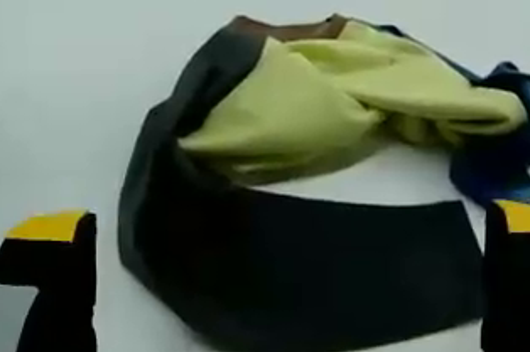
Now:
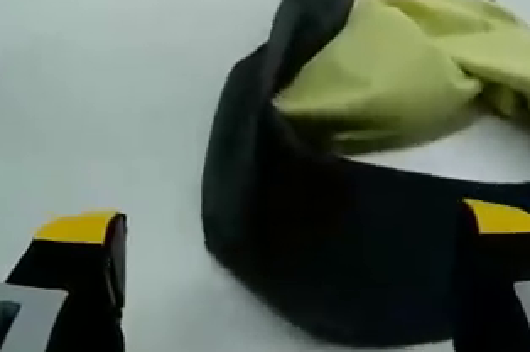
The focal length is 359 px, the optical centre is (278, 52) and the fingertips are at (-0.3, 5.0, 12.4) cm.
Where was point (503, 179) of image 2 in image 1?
[411, 201]
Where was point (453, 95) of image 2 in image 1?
[350, 126]
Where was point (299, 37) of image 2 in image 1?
[207, 86]
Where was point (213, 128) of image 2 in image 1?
[129, 165]
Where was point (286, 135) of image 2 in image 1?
[188, 171]
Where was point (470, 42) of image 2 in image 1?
[369, 78]
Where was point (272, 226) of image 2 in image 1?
[172, 245]
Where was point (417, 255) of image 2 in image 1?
[317, 271]
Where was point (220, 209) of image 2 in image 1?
[127, 237]
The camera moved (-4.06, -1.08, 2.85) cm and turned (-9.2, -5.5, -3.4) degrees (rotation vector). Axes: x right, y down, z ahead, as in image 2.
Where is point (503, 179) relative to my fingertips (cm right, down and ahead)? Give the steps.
Match in image 1: (411, 201)
Lens distortion: too large to triangulate
Depth by eye ≈ 18.6 cm
Right of the camera ≈ 14.4 cm
Down from the camera ≈ 8.2 cm
Offset = (right, down, depth) - fingertips = (14.4, 8.2, 18.6) - (-0.3, 5.0, 12.4) = (14.7, 3.2, 6.2) cm
Between the fingers? no
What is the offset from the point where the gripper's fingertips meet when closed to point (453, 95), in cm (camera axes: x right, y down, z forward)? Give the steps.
Match in image 1: (350, 126)
Lens distortion: too large to triangulate
Depth by eye ≈ 20.3 cm
Right of the camera ≈ 10.9 cm
Down from the camera ≈ 2.7 cm
Offset = (right, down, depth) - fingertips = (10.9, 2.7, 20.3) - (-0.3, 5.0, 12.4) = (11.2, -2.3, 7.9) cm
Between the fingers? no
